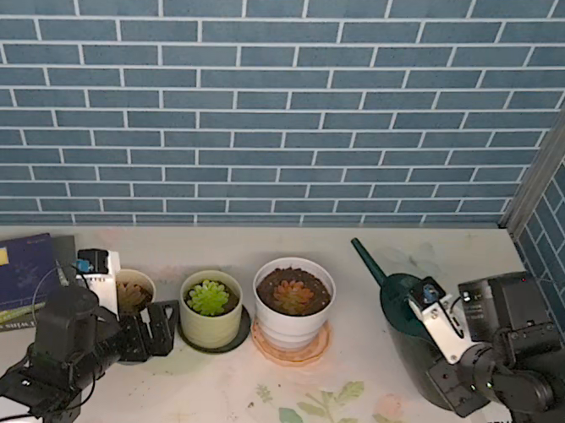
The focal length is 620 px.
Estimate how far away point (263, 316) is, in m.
0.98
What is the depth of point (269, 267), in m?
1.02
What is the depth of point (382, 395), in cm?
100.0
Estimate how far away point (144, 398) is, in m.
1.00
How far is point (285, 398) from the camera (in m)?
1.00
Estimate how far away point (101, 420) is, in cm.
96.5
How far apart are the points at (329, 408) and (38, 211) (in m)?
0.68
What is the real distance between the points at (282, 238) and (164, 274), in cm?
24.7
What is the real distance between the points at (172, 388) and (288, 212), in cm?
46.2
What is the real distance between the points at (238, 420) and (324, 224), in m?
0.49
